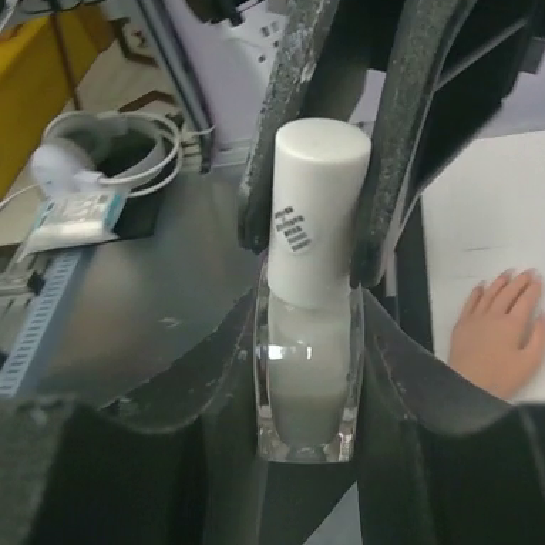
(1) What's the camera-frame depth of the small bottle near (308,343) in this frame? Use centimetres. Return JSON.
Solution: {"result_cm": 10}
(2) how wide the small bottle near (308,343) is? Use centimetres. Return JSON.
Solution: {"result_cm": 2}
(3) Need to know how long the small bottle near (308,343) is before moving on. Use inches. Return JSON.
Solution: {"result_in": 3}
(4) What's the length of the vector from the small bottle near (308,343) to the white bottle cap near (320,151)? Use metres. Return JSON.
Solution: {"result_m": 0.04}
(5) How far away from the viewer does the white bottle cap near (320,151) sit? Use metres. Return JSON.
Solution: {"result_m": 0.09}
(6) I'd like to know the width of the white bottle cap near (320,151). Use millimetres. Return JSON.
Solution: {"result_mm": 14}
